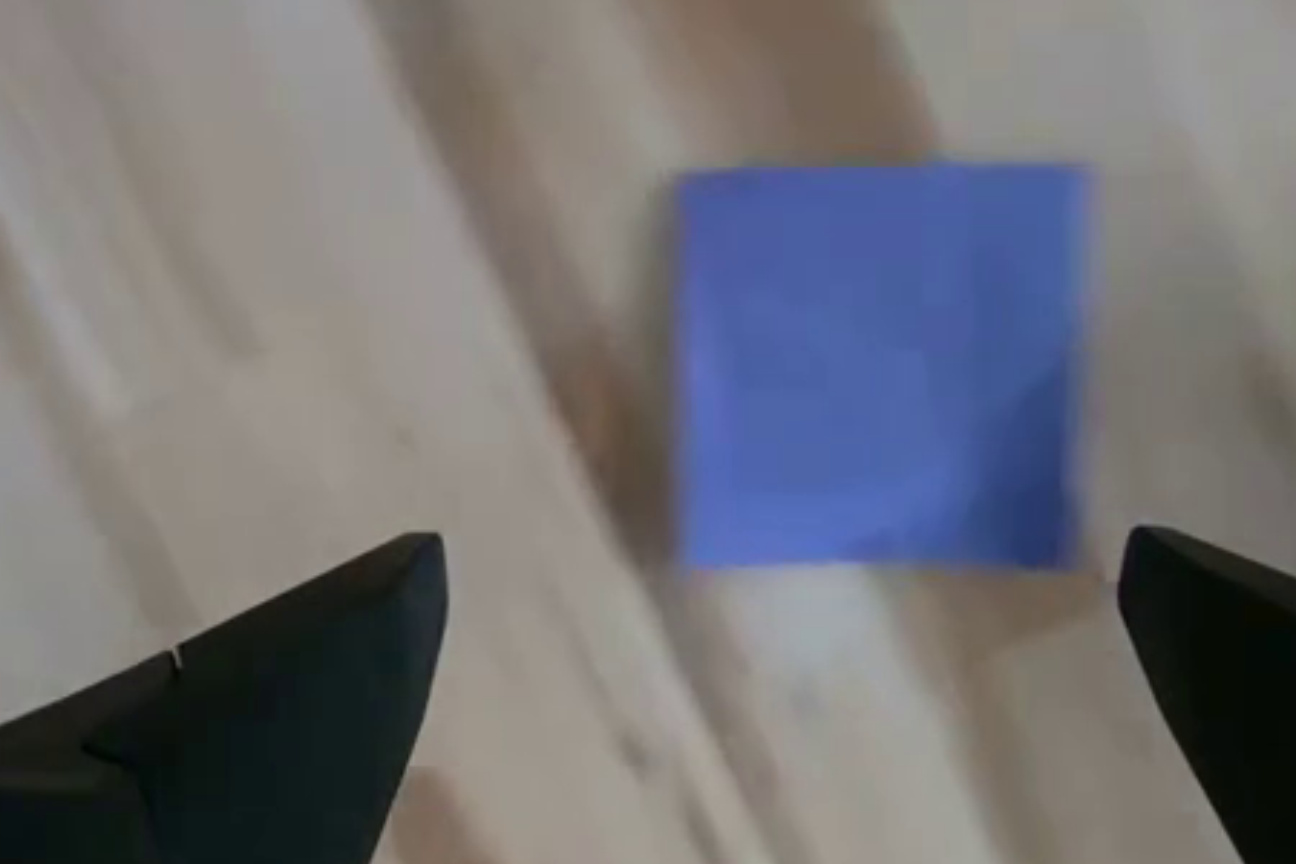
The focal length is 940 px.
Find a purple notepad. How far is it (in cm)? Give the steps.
Pixel: (879, 280)
Opposite edges: (678, 365), (1075, 365)
Apparent size = 1075 − 678 = 397 px
Physical size ≈ 7.4 cm
Depth = focal length × physical size / apparent size = 940 × 7.4 / 397 = 17.5 cm
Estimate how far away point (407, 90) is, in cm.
17.7
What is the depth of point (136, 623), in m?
0.195
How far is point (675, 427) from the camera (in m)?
0.184
